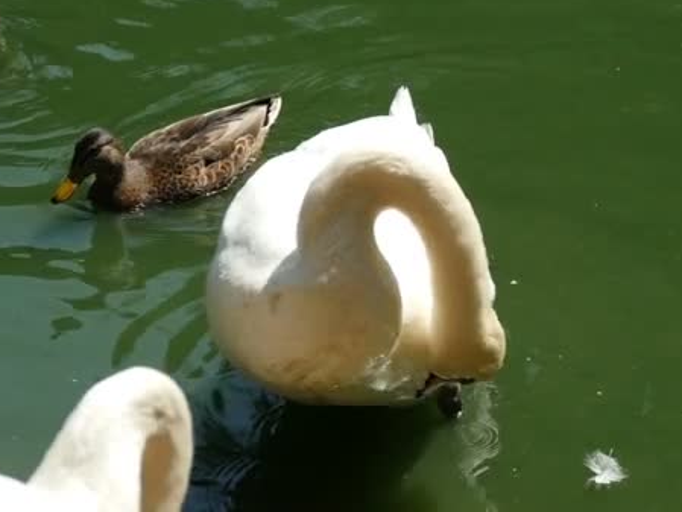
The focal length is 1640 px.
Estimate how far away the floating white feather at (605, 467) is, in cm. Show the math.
Endpoints: (585, 456), (626, 478)
True size ≈ 15.6 cm
Size in pixels = √((626 - 585)² + (478 - 456)²) = 47 px
Depth = focal length · true size / size in pixels = 1640 · 15.6 / 47 = 544.3 cm
